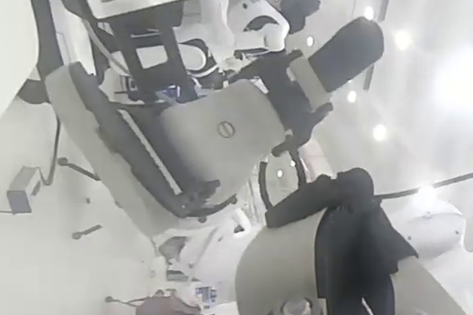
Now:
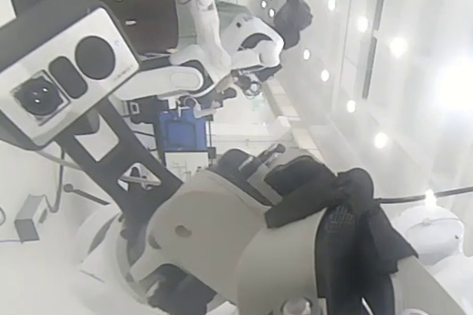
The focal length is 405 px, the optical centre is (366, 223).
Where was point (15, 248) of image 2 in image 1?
[7, 219]
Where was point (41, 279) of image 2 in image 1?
[31, 253]
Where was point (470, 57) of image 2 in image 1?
out of view
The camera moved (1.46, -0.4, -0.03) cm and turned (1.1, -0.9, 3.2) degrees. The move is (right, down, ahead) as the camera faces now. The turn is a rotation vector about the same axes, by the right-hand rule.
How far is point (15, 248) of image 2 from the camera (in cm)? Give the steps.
Same point in image 1: (7, 219)
Lens distortion: small
Without the rotation = (7, 219) rotated by (-1.1, 0.9, -3.2) degrees = (19, 246)
Disparity in x = 19 − 15 = 4 px, too small to triangulate
Depth by eye ≈ 186.3 cm
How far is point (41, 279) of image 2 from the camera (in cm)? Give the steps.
Same point in image 1: (31, 253)
Lens distortion: small
Without the rotation = (31, 253) rotated by (-1.1, 0.9, -3.2) degrees = (43, 279)
Disparity in x = 43 − 41 = 2 px, too small to triangulate
Depth by eye ≈ 212.5 cm
